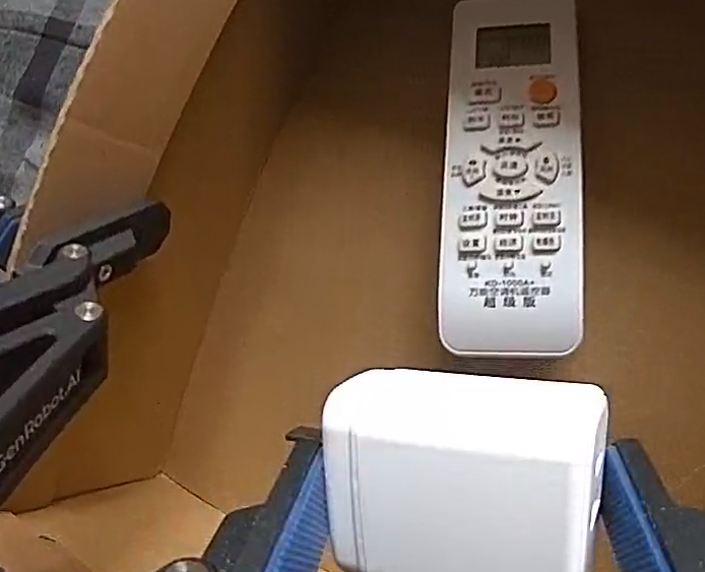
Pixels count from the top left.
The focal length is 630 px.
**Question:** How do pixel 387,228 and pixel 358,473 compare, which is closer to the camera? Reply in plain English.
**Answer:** Of pixel 387,228 and pixel 358,473, the lower depth value goes to pixel 358,473.

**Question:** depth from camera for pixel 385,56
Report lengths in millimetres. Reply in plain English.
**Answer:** Pixel 385,56 sits 244 millimetres from the camera.

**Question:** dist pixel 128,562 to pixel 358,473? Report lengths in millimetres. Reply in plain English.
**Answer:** As the crow flies, pixel 128,562 to pixel 358,473 is 144 millimetres.

